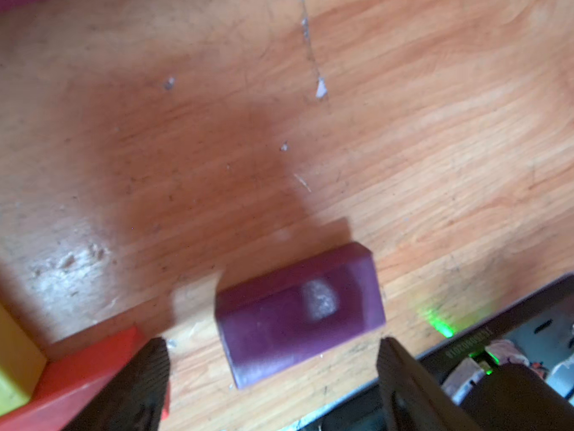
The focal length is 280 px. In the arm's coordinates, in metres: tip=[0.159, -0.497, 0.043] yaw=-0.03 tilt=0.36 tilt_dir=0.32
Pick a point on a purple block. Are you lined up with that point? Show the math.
Purple block: at (298, 310)
Where the gripper would land: (266, 340)
Gap right in the picture: about 0.013 m
Gap up in the picture: about 0.008 m
Picture right, in the arm's axes = (cos(yaw), sin(yaw)) = (cos(-0.03), sin(-0.03)) = (1.000, -0.030)
Picture up, in the arm's axes = (-sin(yaw), cos(yaw)) = (0.030, 1.000)
Move = gap right * picture right + gap up * picture up = 0.013 * (1.000, -0.030) + 0.008 * (0.030, 1.000) = (0.013, 0.008) m
New position = tip + move = (0.159, -0.497) + (0.013, 0.008) = (0.172, -0.489) m
Distance to move = sqrt(0.013^2 + 0.008^2) = 0.015 m
Lined up (within 0.02 m)? 0.015 < 0.02, so yes
